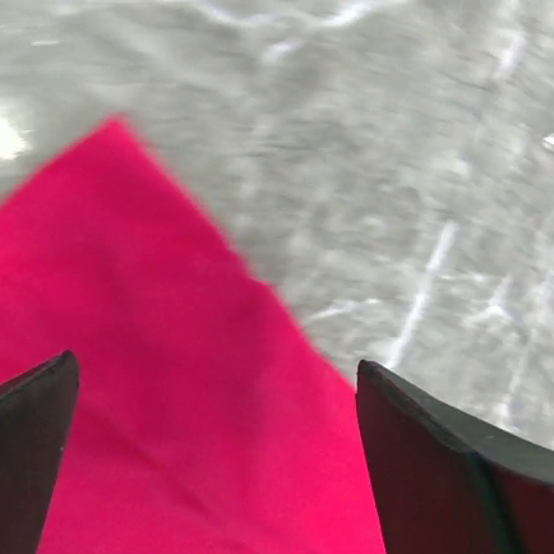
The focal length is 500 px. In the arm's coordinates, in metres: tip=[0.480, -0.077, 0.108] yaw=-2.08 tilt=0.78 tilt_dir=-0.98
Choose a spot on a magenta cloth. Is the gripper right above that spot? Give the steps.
Magenta cloth: at (213, 490)
Going straight down, the gripper lands at: (148, 312)
Error right in the image ≈ 0.033 m
Error up in the image ≈ -0.101 m
Image right, in the arm's axes = (cos(yaw), sin(yaw)) = (cos(-2.08), sin(-2.08)) = (-0.487, -0.873)
Image up, in the arm's axes = (-sin(yaw), cos(yaw)) = (0.873, -0.487)
Move = error right × image right + error up × image up = 0.033 × (-0.487, -0.873) + (-0.101) × (0.873, -0.487) = (-0.104, 0.020) m
Target = tip + move = (0.480, -0.077) + (-0.104, 0.020) = (0.376, -0.057) m
Length of the move = √((-0.104)² + 0.020²) = 0.106 m
Lined up (within 0.02 m)? 0.106 ≥ 0.02, so no
